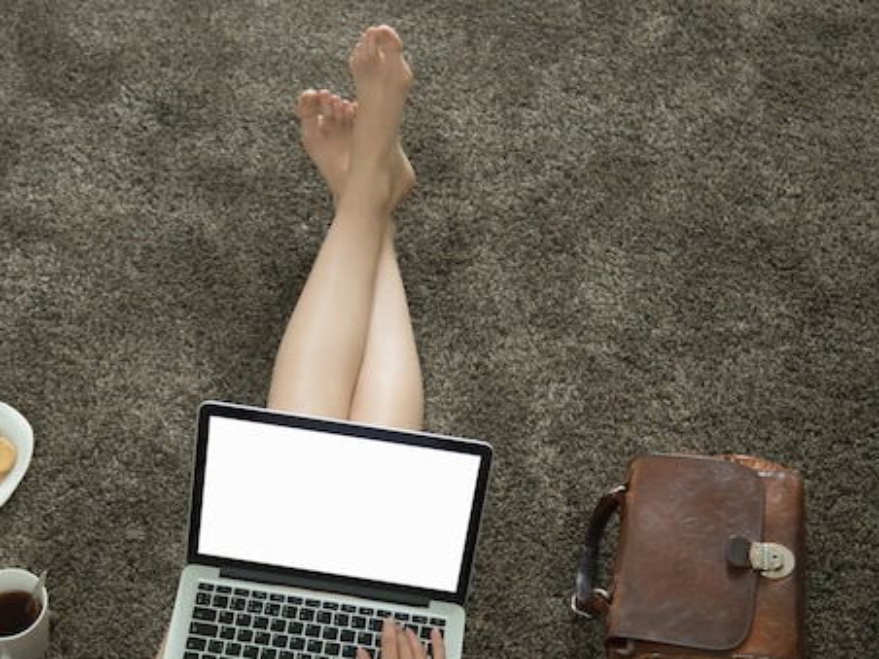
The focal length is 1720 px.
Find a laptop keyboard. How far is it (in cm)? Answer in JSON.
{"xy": [290, 634], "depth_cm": 182.4}
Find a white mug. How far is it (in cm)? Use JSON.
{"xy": [8, 644], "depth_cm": 190.9}
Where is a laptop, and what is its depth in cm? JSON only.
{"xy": [317, 566], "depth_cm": 182.7}
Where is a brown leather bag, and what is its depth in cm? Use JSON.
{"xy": [704, 582], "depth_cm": 183.8}
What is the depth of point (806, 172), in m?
2.293
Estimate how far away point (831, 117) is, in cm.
232.7
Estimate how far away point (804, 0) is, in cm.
240.3
